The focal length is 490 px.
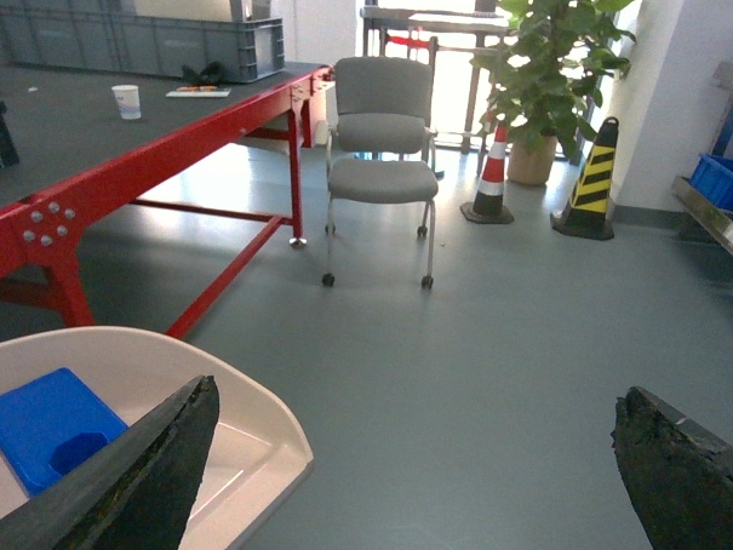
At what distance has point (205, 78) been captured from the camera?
1.937m

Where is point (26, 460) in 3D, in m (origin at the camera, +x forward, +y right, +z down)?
(0.224, -0.159, 0.087)

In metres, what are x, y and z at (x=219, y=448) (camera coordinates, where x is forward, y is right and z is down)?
(0.278, -0.085, 0.101)

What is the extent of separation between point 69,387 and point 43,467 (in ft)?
0.176

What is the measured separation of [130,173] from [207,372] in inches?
40.69

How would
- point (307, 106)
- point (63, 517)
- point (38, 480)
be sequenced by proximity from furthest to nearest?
point (307, 106) → point (38, 480) → point (63, 517)

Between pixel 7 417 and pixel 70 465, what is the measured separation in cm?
4.4

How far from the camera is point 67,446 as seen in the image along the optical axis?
0.770ft

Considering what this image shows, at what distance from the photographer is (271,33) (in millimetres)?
2143

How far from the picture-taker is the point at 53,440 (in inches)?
9.27

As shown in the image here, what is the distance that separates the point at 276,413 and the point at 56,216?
909 millimetres

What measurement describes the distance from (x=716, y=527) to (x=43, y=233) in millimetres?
1107

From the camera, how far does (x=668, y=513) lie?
82 mm

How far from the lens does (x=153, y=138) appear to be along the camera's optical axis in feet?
4.206

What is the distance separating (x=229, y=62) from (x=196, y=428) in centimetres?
215.8

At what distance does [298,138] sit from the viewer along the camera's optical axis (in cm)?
227.4

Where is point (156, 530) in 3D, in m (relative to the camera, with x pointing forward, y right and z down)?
(0.077, -0.034, 0.041)

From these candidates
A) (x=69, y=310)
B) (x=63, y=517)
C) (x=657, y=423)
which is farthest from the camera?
(x=69, y=310)

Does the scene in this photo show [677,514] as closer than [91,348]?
Yes

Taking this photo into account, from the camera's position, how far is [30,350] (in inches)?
11.02

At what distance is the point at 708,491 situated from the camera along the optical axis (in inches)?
2.93

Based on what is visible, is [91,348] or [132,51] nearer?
[91,348]

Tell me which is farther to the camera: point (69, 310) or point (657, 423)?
point (69, 310)
